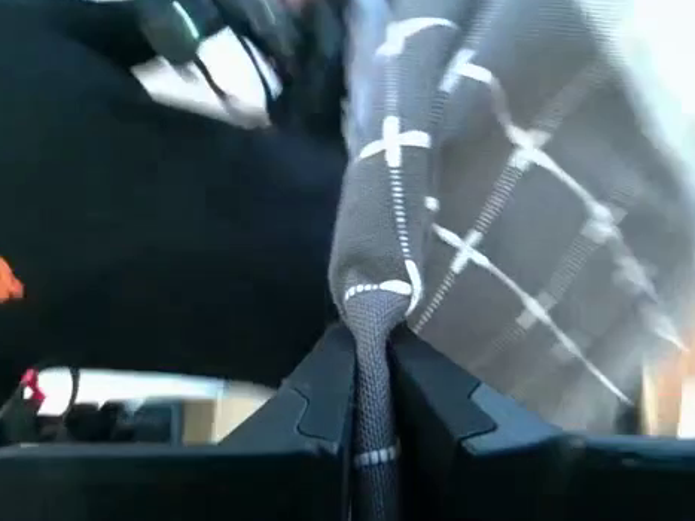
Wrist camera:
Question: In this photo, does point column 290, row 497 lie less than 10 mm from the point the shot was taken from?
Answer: no

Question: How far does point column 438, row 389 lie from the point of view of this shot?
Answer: 72 mm

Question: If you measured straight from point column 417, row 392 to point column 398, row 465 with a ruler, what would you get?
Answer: 18 mm

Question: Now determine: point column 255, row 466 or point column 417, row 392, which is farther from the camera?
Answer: point column 417, row 392

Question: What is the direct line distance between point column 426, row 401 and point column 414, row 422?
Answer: 7 mm

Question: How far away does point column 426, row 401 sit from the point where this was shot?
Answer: 69 mm

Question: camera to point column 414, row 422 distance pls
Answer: 75 mm

